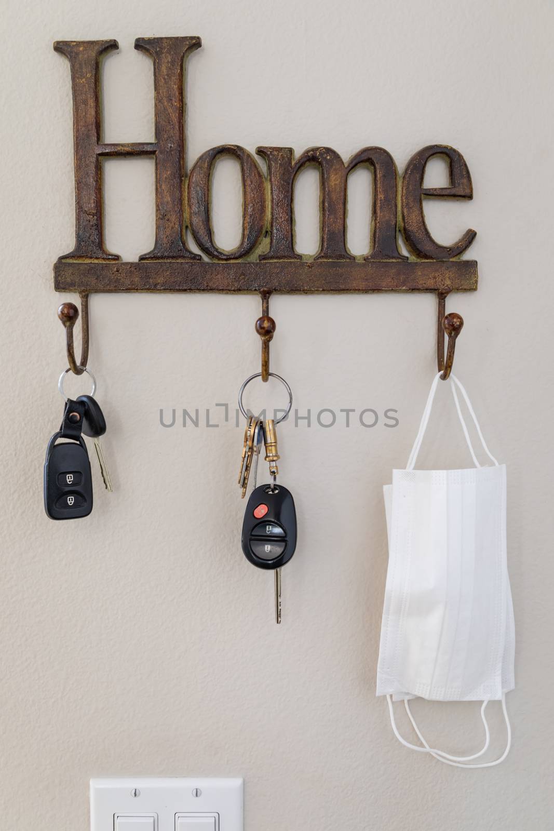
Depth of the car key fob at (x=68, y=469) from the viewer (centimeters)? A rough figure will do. 55 cm
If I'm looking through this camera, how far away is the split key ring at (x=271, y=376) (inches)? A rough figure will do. 23 in
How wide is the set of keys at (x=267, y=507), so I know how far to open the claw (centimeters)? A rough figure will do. 4 cm
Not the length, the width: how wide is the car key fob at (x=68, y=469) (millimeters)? 33 mm
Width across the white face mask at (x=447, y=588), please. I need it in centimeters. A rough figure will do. 9 cm
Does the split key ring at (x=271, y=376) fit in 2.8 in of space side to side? yep
